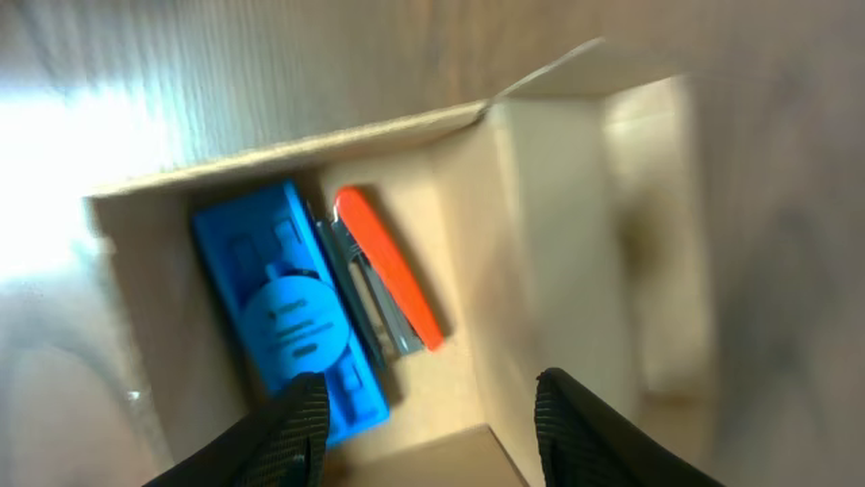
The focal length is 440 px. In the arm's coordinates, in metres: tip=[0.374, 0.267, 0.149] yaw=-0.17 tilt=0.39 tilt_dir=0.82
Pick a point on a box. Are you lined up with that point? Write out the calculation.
Box: pixel (530, 183)
Where the gripper would land: (369, 275)
Error right in the image ≈ 0.057 m
Error up in the image ≈ 0.049 m
Image right, in the arm's axes = (cos(yaw), sin(yaw)) = (cos(-0.17), sin(-0.17)) = (0.986, -0.169)
Image up, in the arm's axes = (-sin(yaw), cos(yaw)) = (0.169, 0.986)
Move = error right * image right + error up * image up = 0.057 * (0.986, -0.169) + 0.049 * (0.169, 0.986) = (0.064, 0.039) m
Target = tip + move = (0.374, 0.267) + (0.064, 0.039) = (0.438, 0.306) m
Distance to move = sqrt(0.064^2 + 0.039^2) = 0.075 m
Lined up (within 0.02 m)? 0.075 >= 0.02, so no
